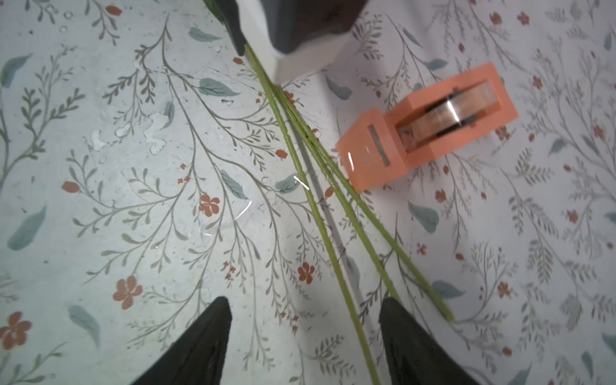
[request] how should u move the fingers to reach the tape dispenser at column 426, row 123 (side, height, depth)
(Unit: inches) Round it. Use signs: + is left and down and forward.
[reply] (-3, -2, 3)
